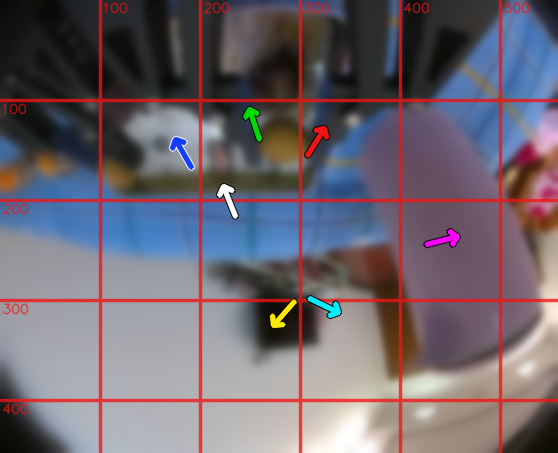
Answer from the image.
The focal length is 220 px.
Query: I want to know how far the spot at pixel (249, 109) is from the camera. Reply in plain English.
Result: The camera is separated from the spot at pixel (249, 109) by 0.083 metres.
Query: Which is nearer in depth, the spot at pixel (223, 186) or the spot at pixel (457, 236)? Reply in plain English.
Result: Of the spot at pixel (223, 186) and the spot at pixel (457, 236), the one in front from the camera's view is the spot at pixel (457, 236).
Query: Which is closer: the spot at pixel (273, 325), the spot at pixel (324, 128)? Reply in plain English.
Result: In this photo, of the spot at pixel (273, 325) and the spot at pixel (324, 128), the one closer to the camera is the spot at pixel (324, 128).
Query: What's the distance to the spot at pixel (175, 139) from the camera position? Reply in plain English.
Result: From where the picture was taken, the spot at pixel (175, 139) is about 0.180 metres away.
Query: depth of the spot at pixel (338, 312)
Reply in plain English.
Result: The z-distance from the camera to the spot at pixel (338, 312) is 2.647 metres.
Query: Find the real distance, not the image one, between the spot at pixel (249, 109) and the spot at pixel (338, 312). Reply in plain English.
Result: The distance from the spot at pixel (249, 109) to the spot at pixel (338, 312) is 3.007 metres.
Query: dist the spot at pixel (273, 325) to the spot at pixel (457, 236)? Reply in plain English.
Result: The segment joining the spot at pixel (273, 325) and the spot at pixel (457, 236) has a length of 1.692 metres.
